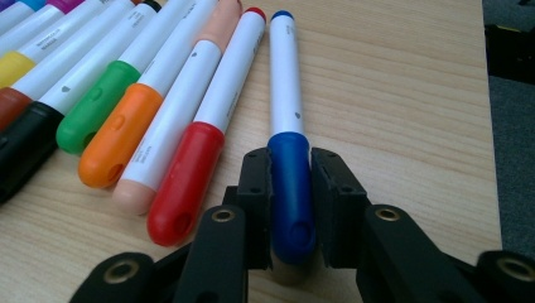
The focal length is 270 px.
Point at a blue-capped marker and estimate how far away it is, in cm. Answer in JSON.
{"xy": [292, 221], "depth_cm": 8.1}
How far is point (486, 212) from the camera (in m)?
0.109
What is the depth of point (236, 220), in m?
0.066
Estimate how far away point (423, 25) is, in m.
0.172
